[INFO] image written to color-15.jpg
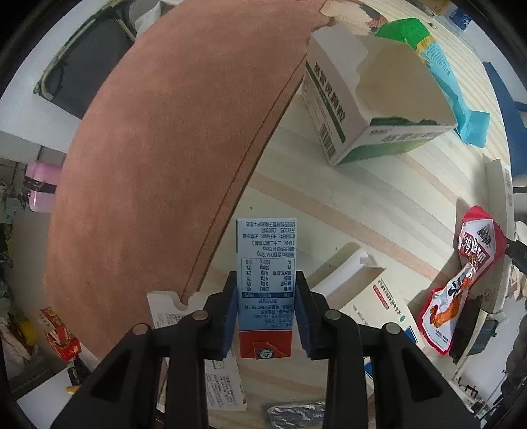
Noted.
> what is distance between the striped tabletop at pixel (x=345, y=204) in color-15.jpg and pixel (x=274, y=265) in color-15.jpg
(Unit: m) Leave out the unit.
0.082
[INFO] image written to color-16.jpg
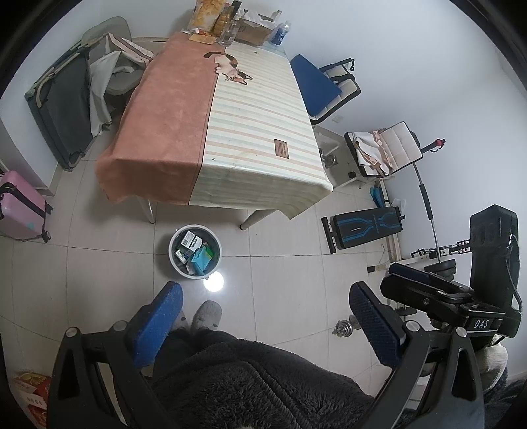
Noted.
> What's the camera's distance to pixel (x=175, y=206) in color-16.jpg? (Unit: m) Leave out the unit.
1.122
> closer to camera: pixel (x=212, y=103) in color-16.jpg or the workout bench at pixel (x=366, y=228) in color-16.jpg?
pixel (x=212, y=103) in color-16.jpg
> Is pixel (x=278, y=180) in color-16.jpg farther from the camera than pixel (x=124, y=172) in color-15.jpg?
yes
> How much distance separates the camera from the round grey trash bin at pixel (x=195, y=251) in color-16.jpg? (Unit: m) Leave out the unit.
0.871
